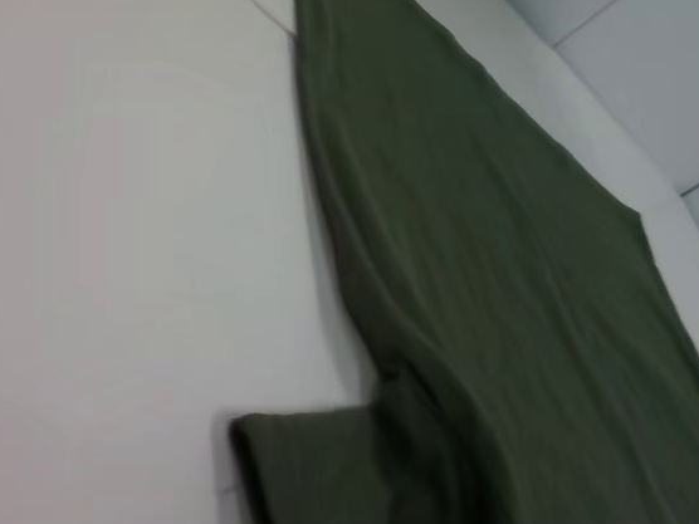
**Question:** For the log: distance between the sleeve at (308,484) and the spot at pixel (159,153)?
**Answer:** ~12.2 cm

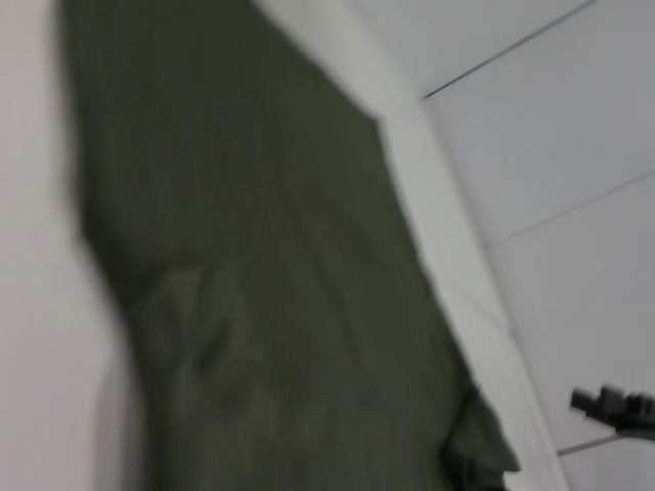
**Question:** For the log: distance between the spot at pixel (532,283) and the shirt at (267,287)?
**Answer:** ~79.2 cm

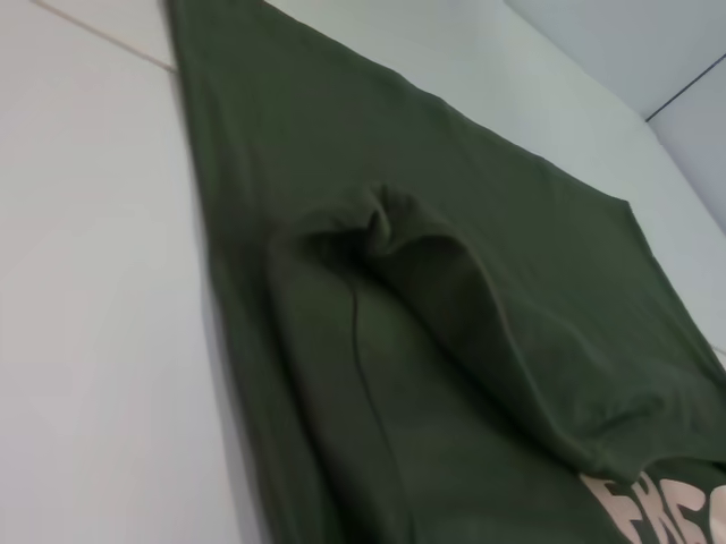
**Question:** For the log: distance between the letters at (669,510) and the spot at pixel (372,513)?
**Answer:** ~22.5 cm

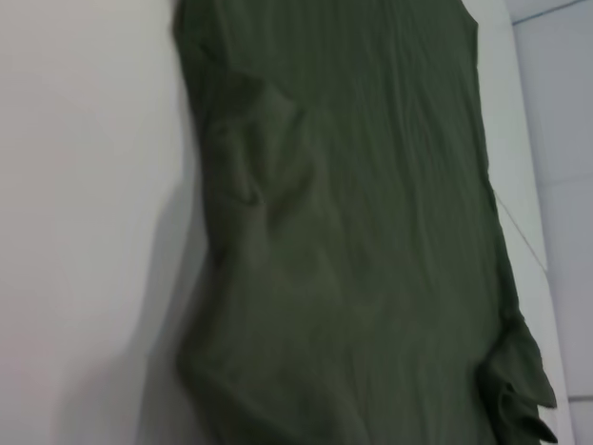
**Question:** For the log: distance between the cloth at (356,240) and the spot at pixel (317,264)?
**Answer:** ~7.2 cm

